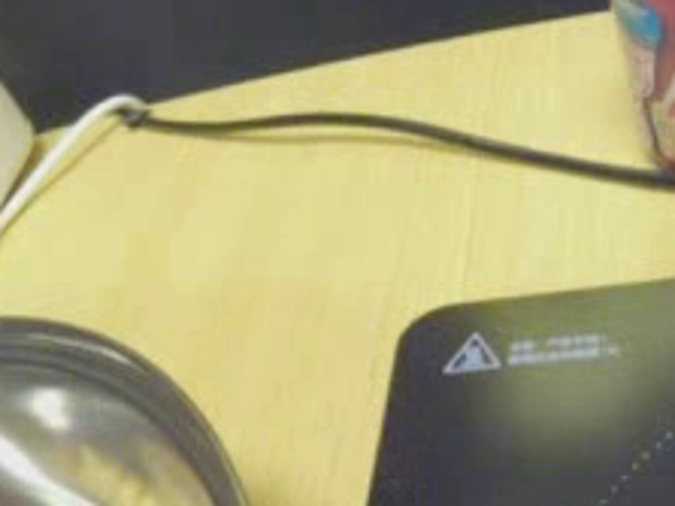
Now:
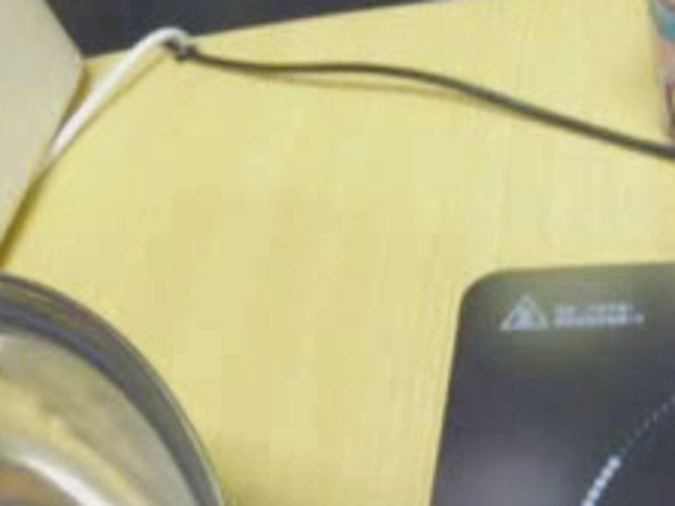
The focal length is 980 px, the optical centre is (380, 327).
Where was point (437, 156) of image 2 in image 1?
[399, 204]
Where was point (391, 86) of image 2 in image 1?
[350, 136]
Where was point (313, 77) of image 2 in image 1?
[266, 133]
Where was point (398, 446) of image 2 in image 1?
out of view
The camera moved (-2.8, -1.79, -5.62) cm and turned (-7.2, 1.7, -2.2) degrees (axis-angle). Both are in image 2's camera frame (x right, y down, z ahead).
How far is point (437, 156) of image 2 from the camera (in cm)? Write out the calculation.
Match in image 1: (399, 204)
Lens distortion: too large to triangulate
Depth by eye ~ 43.7 cm
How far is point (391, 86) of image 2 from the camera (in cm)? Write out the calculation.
Match in image 1: (350, 136)
Lens distortion: too large to triangulate
Depth by eye ~ 48.4 cm
